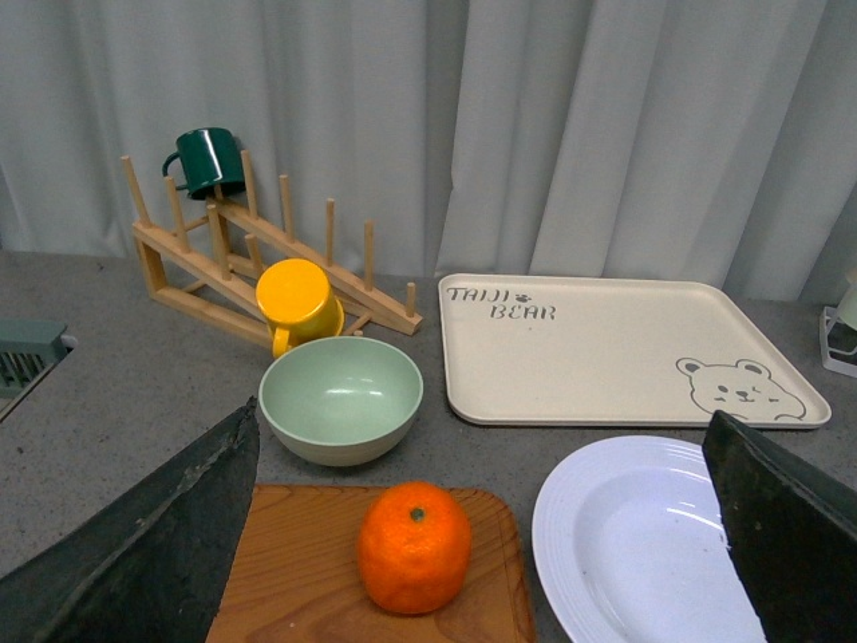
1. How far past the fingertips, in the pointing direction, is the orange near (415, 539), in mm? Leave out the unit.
126
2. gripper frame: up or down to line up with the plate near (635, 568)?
down
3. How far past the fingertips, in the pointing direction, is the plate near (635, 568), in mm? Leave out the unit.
164
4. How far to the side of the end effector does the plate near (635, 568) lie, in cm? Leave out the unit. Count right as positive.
+13.8
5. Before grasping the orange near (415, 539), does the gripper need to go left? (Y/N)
Y
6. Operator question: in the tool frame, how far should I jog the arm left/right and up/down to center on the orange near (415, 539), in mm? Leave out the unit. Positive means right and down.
[-17, +190]
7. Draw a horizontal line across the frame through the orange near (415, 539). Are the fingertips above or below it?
above
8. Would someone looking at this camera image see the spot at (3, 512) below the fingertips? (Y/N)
Y
